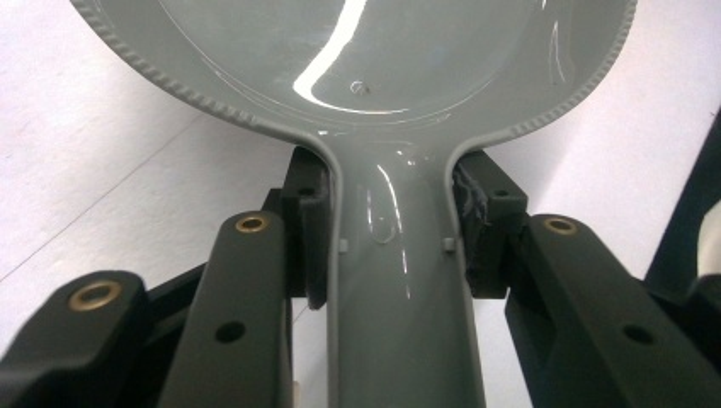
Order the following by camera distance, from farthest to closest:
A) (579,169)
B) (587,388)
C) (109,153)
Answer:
(579,169) > (109,153) > (587,388)

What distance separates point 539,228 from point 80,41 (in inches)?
8.14

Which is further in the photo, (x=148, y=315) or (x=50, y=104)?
(x=50, y=104)

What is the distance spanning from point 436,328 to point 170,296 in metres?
0.054

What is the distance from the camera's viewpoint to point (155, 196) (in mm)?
146

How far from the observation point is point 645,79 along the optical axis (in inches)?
7.84

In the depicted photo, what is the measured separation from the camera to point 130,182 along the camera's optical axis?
0.147 meters

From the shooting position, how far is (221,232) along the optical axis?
2.86 inches

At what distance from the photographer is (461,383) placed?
2.92 inches

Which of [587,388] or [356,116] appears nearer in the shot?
[587,388]

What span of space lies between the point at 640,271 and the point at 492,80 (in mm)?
110

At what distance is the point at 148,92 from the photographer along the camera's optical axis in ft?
0.537

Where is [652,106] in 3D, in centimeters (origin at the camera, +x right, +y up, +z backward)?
(15.5, 5.1, -19.3)

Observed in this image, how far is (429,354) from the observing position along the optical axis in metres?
0.077

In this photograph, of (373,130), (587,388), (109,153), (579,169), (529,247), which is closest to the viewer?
(587,388)

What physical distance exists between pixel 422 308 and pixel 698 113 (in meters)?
0.214

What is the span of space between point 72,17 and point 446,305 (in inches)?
8.40

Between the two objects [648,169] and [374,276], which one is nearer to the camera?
[374,276]

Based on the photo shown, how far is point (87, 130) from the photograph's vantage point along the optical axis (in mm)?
153

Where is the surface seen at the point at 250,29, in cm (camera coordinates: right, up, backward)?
(-3.3, 5.4, -11.3)

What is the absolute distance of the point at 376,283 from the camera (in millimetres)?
83

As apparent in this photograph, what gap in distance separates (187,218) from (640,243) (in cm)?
19.2

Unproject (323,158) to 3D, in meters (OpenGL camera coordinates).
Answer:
(-0.009, 0.011, -0.091)
